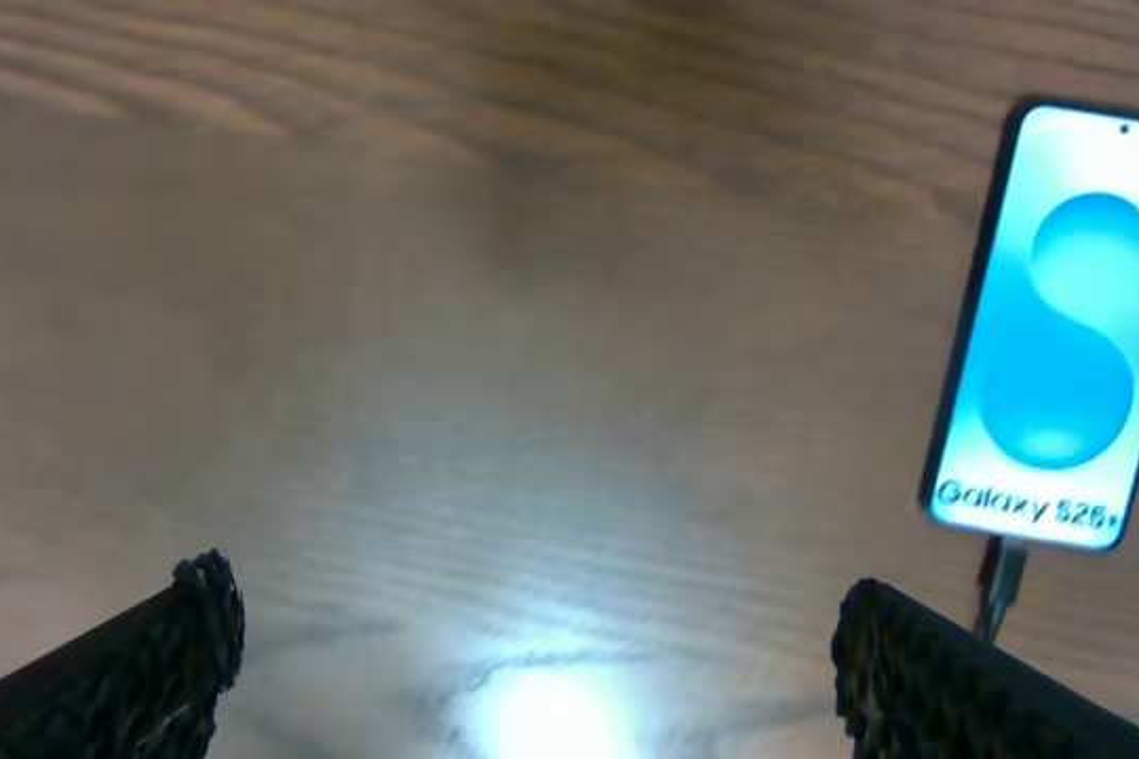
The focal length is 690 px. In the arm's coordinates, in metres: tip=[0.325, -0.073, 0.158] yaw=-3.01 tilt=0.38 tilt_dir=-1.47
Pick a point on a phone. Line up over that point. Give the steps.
Phone: pixel (1093, 228)
Going straight down, the gripper lands at: (530, 435)
Gap right in the picture ~ 0.201 m
Gap up in the picture ~ 0.077 m
Picture right, in the arm's axes = (cos(yaw), sin(yaw)) = (cos(-3.01), sin(-3.01)) = (-0.991, -0.131)
Picture up, in the arm's axes = (-sin(yaw), cos(yaw)) = (0.131, -0.991)
Move = gap right * picture right + gap up * picture up = 0.201 * (-0.991, -0.131) + 0.077 * (0.131, -0.991) = (-0.189, -0.103) m
Target = tip + move = (0.325, -0.073) + (-0.189, -0.103) = (0.136, -0.176) m
Distance to move = sqrt((-0.189)**2 + (-0.103)**2) = 0.215 m
Lined up already (within 0.02 m)? 0.215 >= 0.02, so no
